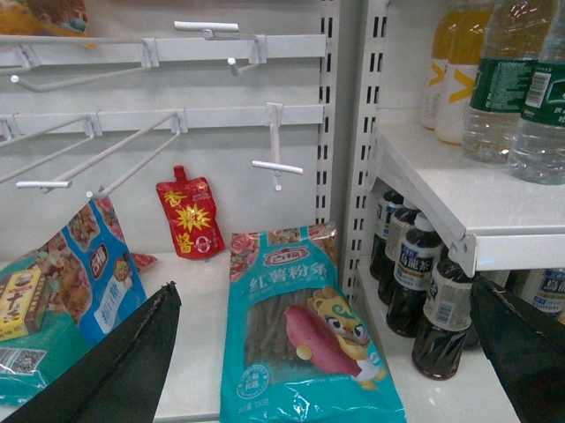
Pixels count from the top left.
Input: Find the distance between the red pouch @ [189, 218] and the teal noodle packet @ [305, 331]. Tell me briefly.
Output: My estimate is 31.1 cm.
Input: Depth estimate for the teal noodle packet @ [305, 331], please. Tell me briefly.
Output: 44.7 cm, roughly.
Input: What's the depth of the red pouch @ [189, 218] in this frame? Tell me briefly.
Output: 63.9 cm.
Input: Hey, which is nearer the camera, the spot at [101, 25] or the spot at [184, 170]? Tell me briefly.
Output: The spot at [101, 25] is closer.
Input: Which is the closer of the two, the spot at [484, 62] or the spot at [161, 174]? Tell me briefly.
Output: It looks like the spot at [484, 62] is nearer.
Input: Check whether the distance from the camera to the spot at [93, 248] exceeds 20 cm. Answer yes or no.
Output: Yes.
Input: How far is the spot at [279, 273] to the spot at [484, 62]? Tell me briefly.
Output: roughly 38.7 cm
